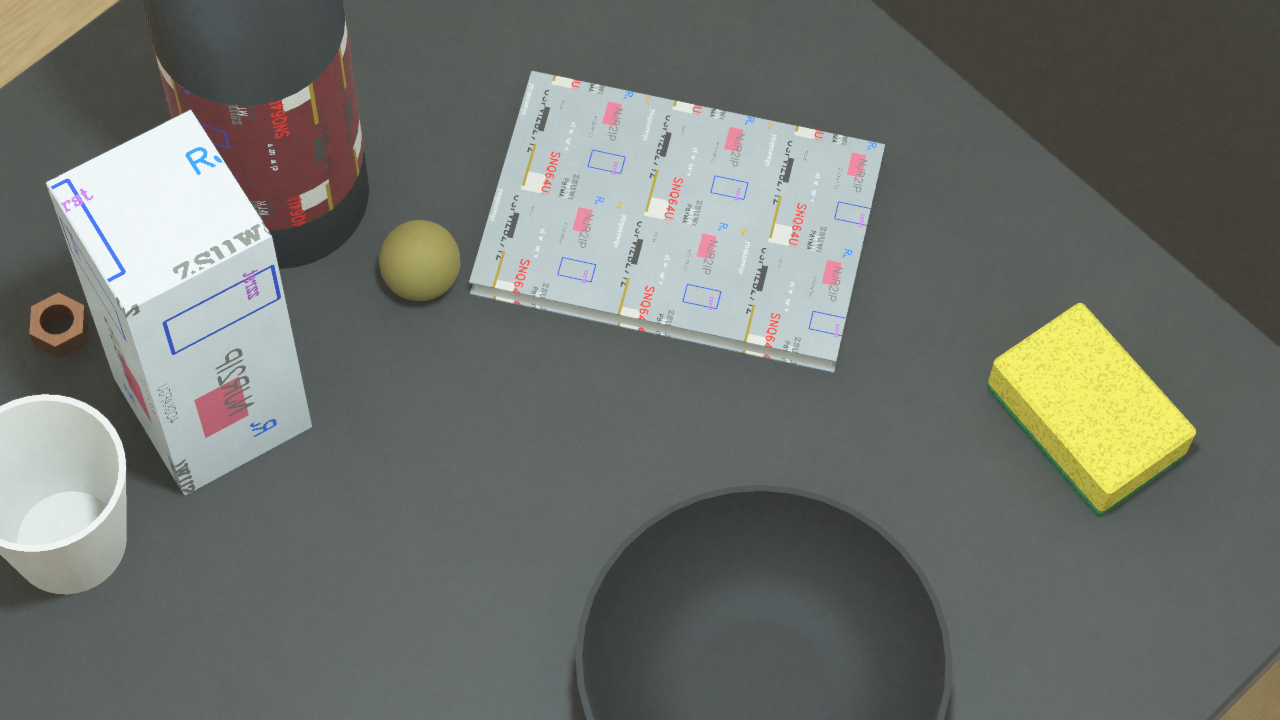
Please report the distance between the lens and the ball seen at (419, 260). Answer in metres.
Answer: 1.35 m
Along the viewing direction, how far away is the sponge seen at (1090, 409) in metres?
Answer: 1.33 m
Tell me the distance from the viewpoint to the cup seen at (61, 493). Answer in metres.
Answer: 1.33 m
